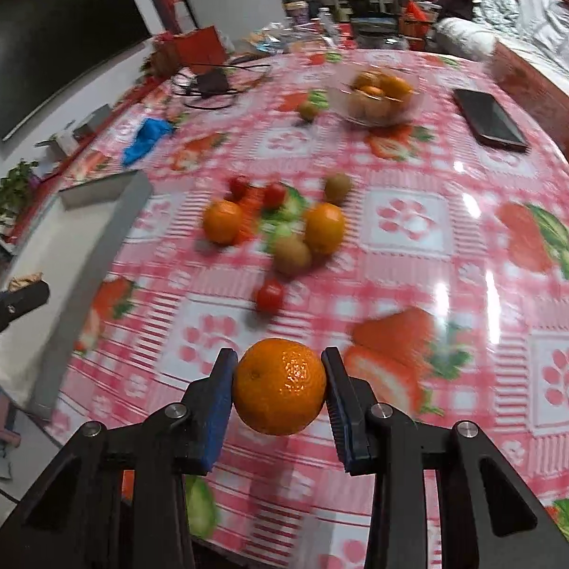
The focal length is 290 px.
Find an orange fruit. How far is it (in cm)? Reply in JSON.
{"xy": [222, 219], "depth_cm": 21.8}
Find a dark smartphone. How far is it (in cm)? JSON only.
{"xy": [491, 123], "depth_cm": 24.5}
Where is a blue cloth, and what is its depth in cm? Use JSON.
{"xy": [152, 130], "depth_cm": 39.1}
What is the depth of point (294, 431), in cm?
9.5
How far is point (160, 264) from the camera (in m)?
0.244
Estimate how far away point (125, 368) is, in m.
0.194
